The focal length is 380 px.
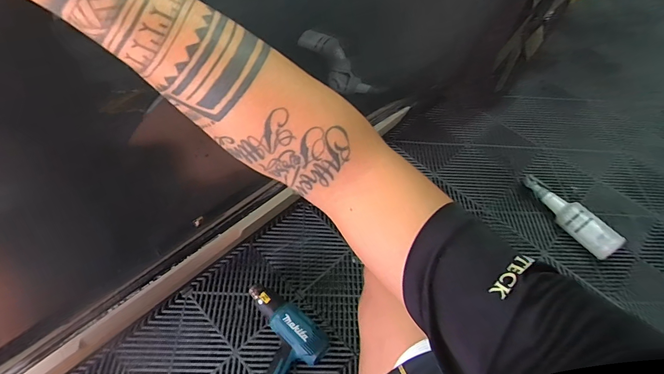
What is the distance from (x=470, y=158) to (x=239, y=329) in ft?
3.124

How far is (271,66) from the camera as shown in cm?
22.7

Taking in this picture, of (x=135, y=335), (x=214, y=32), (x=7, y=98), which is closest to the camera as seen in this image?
(x=214, y=32)

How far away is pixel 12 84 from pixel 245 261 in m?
0.643

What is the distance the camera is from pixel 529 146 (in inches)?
55.45

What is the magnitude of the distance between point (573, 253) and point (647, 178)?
49.8cm

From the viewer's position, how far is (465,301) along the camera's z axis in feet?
0.696

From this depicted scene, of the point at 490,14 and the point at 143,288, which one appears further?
the point at 490,14

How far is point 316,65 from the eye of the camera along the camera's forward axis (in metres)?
1.573

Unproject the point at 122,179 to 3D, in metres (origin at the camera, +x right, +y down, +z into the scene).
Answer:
(-0.510, -0.019, 0.913)

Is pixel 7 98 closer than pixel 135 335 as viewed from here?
Yes

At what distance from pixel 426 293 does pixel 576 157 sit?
141.8 centimetres

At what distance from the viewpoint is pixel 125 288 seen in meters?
0.635

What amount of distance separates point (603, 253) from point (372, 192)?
1.135 meters

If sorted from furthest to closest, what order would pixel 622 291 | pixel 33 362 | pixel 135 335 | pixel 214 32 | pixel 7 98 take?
pixel 622 291
pixel 135 335
pixel 7 98
pixel 33 362
pixel 214 32

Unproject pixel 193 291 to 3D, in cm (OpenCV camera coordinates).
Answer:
(-36.1, 27.3, 98.2)

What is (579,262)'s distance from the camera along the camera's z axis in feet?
3.565

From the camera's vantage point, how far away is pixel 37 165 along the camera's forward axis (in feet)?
2.675

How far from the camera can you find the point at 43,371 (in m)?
0.574

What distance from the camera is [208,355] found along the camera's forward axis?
2.942 feet

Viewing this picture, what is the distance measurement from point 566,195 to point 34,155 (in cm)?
151.1

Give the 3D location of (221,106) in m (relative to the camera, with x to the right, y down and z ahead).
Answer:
(-0.065, -0.047, 0.221)

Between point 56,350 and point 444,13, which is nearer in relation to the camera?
point 56,350
